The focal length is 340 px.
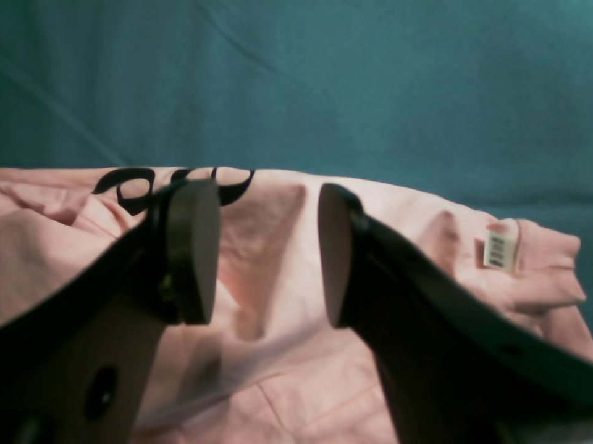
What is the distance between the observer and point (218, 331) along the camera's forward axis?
6.73 inches

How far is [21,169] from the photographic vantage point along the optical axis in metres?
0.207

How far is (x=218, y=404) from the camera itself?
0.608ft

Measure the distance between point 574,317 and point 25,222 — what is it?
1.013 feet

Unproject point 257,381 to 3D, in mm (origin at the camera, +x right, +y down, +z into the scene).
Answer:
(-22, 88, 186)

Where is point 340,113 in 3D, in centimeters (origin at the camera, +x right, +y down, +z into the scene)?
(2.9, -7.4, 23.4)

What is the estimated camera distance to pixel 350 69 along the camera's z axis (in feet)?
0.788

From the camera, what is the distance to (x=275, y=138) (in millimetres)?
230

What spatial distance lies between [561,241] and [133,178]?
24.7cm

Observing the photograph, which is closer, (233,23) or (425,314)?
(425,314)

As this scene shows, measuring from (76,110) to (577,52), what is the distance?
35.7 centimetres

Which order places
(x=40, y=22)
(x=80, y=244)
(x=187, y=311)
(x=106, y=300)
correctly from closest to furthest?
1. (x=106, y=300)
2. (x=187, y=311)
3. (x=80, y=244)
4. (x=40, y=22)

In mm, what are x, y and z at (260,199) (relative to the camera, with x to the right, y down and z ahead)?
(-20, -13, 190)

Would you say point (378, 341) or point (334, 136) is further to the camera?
point (334, 136)

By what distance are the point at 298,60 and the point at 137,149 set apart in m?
0.130

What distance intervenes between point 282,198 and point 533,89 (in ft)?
0.625

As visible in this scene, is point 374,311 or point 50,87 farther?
point 50,87

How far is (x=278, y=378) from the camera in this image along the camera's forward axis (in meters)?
0.190

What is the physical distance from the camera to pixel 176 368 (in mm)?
166

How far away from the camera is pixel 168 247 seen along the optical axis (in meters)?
0.082

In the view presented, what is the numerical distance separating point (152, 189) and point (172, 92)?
0.082 m

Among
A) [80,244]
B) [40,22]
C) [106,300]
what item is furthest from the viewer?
[40,22]

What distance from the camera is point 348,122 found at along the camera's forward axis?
233 mm
